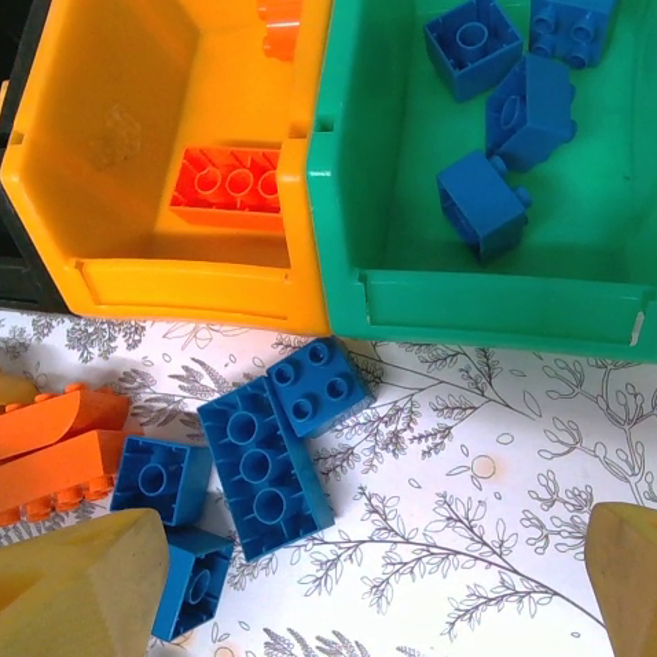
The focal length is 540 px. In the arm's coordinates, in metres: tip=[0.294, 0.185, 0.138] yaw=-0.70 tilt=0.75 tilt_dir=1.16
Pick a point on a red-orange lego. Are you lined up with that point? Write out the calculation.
Red-orange lego: at (235, 180)
Spot straight below the gripper: (454, 502)
Gap right in the picture ~ -0.087 m
Gap up in the picture ~ 0.139 m
Picture right, in the arm's axes = (cos(yaw), sin(yaw)) = (cos(-0.70), sin(-0.70)) = (0.765, -0.644)
Picture up, in the arm's axes = (-sin(yaw), cos(yaw)) = (0.644, 0.765)
Move = gap right * picture right + gap up * picture up = -0.087 * (0.765, -0.644) + 0.139 * (0.644, 0.765) = (0.023, 0.162) m
New position = tip + move = (0.294, 0.185) + (0.023, 0.162) = (0.317, 0.347) m
Length of the move = sqrt(0.023**2 + 0.162**2) = 0.164 m
Lined up (within 0.02 m)? 0.164 >= 0.02, so no
